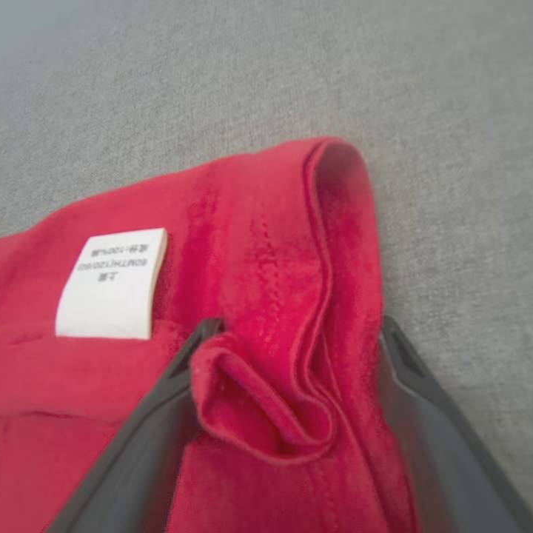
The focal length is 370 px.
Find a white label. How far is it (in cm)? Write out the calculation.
Position in the image: (105, 304)
Endpoints: (101, 337), (119, 233)
Apparent size = √((119 - 101)² + (337 - 233)²) = 106 px
Physical size ≈ 3.0 cm
Distance from the camera = focal length × physical size / apparent size = 370 × 3.0 / 106 = 10.5 cm
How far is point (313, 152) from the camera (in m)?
0.092
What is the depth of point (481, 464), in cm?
6.1
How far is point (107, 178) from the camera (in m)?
0.144
